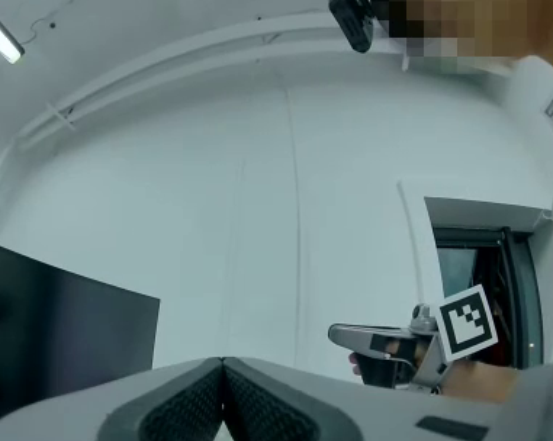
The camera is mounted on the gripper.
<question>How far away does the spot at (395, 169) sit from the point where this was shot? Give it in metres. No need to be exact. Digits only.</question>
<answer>1.14</answer>
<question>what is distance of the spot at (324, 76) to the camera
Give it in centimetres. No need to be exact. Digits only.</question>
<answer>160</answer>
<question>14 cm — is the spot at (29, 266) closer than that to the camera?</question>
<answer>no</answer>
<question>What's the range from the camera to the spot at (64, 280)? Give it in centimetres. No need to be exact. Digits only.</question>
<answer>24</answer>
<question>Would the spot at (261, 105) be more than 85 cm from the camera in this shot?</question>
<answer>yes</answer>
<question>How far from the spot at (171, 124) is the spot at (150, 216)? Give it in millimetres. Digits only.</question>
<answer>848</answer>
